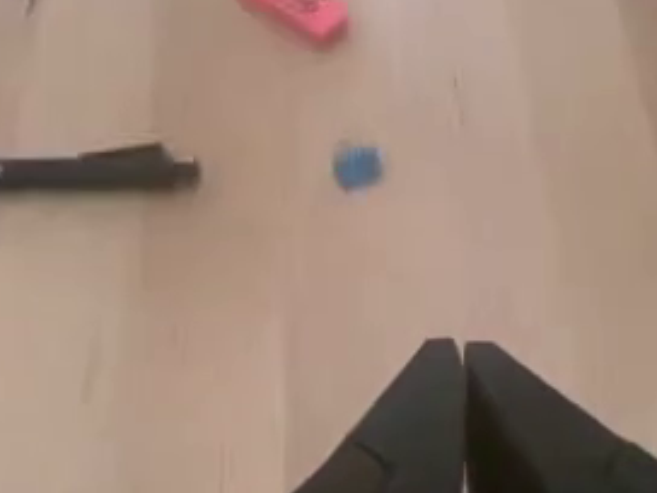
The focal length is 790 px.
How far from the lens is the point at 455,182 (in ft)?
0.900

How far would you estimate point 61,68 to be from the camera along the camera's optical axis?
0.295 metres

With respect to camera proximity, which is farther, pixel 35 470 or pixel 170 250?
pixel 170 250

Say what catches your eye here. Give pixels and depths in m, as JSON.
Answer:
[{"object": "tiny blue scrap", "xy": [356, 167], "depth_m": 0.276}]

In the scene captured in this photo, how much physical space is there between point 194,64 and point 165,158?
1.88 inches

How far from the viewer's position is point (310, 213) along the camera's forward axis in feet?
0.874

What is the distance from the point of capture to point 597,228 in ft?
0.874

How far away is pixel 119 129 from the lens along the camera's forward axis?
0.282 metres

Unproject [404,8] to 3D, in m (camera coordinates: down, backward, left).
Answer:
(-0.096, -0.316, -0.031)

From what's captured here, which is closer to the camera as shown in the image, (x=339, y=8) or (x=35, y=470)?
(x=35, y=470)

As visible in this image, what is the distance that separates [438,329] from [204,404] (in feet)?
0.246

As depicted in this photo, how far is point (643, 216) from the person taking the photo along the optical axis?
0.269 m

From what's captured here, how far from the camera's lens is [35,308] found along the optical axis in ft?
0.808

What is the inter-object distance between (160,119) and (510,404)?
22.7 cm

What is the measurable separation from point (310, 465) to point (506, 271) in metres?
0.090

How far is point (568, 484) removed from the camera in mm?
64

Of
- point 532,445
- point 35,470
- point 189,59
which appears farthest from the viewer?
point 189,59

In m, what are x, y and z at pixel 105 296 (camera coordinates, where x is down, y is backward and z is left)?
(0.015, -0.249, 0.069)
